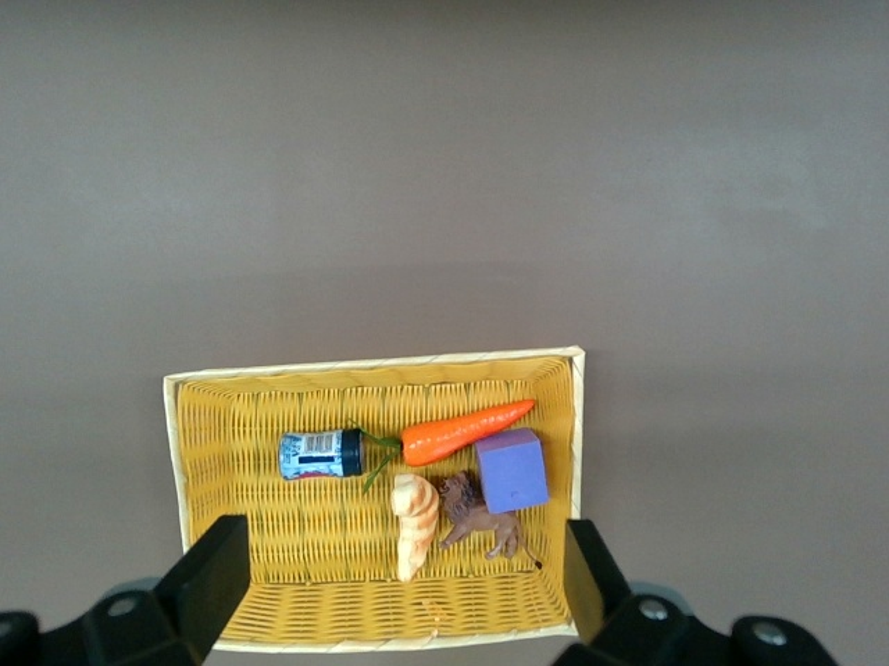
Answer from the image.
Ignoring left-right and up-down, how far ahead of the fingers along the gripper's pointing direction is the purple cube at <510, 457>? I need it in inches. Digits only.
13.3
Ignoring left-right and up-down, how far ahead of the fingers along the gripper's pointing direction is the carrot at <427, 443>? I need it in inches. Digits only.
14.2
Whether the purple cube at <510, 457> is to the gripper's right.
yes
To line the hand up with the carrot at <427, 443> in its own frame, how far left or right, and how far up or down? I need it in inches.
0.3 to the left and 3.5 down
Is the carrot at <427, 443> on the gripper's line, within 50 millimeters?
no
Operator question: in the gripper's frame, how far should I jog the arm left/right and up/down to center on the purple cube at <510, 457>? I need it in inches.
2.9 to the right and 3.8 down
